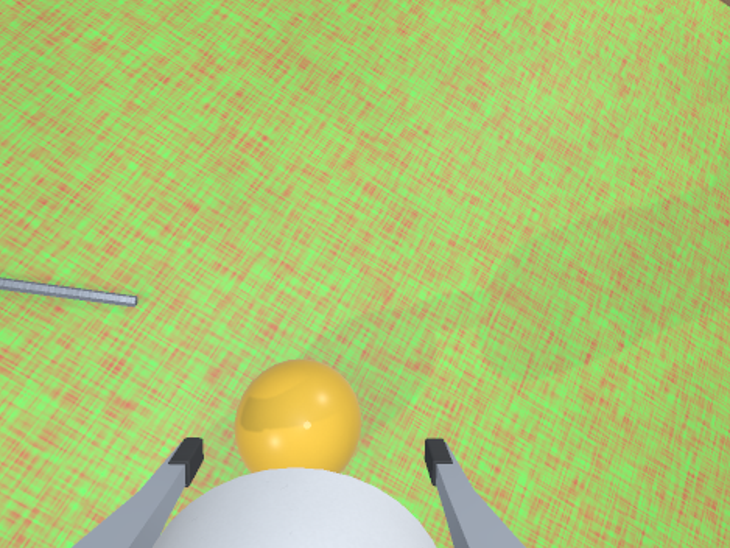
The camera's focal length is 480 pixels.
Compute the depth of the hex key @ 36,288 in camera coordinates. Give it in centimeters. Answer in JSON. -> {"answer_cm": 22.5}
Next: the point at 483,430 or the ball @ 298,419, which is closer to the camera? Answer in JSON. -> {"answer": "ball @ 298,419"}
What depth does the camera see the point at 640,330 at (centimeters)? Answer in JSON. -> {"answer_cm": 31.0}
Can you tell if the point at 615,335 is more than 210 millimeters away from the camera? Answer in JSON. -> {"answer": true}
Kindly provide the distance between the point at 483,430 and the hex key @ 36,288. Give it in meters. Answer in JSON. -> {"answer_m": 0.239}
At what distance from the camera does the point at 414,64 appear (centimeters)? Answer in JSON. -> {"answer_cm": 32.1}
